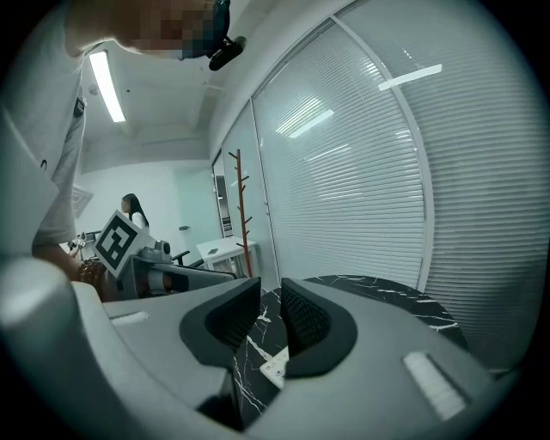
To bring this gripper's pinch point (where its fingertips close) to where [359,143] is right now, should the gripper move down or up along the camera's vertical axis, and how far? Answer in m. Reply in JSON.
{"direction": "up", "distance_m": 0.404}

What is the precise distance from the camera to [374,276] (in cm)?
52.3

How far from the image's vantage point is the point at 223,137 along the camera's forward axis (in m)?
1.85

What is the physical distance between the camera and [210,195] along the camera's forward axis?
107.87 inches

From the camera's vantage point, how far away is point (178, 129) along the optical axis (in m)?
2.28

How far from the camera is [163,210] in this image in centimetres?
217.1

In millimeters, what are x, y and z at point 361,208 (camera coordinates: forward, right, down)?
(559, 427, -40)

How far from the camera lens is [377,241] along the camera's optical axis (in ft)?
1.67

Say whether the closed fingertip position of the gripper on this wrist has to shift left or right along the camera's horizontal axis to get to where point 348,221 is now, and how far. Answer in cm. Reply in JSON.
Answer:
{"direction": "right", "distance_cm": 39.9}

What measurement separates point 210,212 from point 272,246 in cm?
209.6

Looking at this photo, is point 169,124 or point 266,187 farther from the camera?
point 169,124

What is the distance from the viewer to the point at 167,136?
2.15 meters

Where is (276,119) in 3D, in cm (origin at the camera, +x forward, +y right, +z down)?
(91.0, 2.2, -79.8)

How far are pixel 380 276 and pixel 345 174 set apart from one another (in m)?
0.54

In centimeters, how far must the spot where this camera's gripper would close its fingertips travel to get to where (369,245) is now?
65.3

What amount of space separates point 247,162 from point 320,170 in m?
0.91

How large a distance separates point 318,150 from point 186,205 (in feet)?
8.99

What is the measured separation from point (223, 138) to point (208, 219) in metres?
1.69

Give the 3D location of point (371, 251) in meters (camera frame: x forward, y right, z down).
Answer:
(0.535, 0.480, 0.170)

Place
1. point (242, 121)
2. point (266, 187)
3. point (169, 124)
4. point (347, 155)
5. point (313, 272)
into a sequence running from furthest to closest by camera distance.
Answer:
point (169, 124)
point (242, 121)
point (266, 187)
point (313, 272)
point (347, 155)

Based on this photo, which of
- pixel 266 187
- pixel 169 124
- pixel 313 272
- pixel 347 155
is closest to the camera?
pixel 347 155

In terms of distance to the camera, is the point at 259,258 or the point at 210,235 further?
the point at 210,235

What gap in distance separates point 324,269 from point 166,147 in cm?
356.6

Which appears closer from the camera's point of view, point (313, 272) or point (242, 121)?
point (313, 272)

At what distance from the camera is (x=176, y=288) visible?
0.446 ft

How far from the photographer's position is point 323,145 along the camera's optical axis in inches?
25.91

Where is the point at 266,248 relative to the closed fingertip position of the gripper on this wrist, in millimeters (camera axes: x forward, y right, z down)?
(1202, -63, 278)
